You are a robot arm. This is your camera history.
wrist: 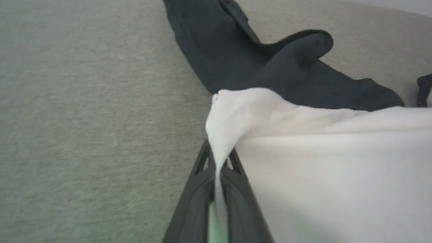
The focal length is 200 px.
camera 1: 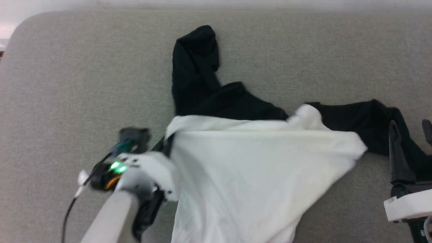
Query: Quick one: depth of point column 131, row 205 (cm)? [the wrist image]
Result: ~12.7 cm.
